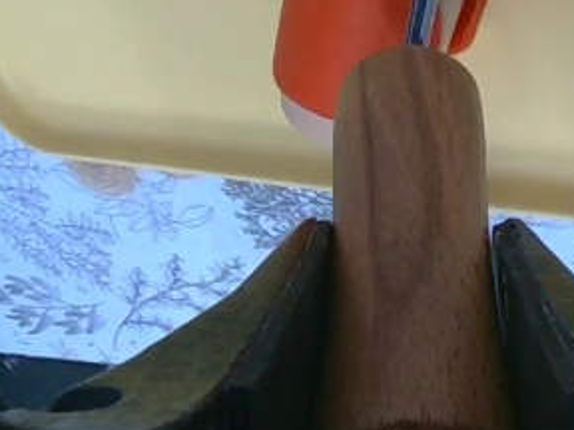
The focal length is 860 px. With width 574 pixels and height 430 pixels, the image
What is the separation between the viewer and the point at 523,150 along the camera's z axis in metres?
0.251

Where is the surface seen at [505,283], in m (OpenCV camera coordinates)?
(0.031, 0.010, 0.122)

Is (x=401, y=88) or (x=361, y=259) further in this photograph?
(x=401, y=88)

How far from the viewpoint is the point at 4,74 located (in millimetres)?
355

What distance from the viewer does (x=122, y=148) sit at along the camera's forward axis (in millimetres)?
340

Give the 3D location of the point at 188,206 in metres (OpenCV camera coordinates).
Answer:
(-0.037, -0.004, 0.347)

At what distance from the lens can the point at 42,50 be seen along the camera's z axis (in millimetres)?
338

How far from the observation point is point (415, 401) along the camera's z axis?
4.24 inches

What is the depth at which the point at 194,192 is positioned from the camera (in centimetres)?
34.1

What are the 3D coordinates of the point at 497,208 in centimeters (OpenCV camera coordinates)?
(6.4, -0.2, 25.9)

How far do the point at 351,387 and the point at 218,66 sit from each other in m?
0.199

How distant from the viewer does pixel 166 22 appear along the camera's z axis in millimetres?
297

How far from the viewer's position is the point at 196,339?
0.316 ft

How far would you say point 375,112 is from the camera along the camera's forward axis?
14.9 centimetres

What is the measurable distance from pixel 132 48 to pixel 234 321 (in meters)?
0.228

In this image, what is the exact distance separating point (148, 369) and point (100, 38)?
0.814 ft

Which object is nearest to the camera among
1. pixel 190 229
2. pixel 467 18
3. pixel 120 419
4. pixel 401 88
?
pixel 120 419

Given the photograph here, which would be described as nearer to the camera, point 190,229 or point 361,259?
point 361,259

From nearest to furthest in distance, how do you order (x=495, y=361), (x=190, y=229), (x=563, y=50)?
(x=495, y=361), (x=563, y=50), (x=190, y=229)

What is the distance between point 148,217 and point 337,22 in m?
0.180

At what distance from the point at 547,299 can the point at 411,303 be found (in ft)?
0.073

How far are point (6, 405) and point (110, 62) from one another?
0.274 meters
